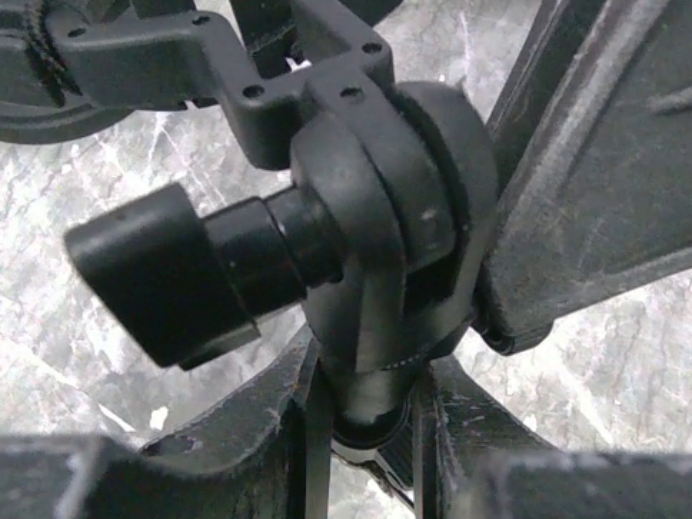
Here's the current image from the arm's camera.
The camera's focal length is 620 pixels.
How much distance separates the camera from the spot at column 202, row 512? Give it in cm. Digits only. 3.8
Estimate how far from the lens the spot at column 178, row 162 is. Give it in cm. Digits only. 28.6
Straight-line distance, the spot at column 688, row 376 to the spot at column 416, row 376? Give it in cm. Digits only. 19.0
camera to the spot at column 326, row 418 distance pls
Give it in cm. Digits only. 8.8
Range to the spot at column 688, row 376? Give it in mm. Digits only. 242
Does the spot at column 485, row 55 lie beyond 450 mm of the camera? no
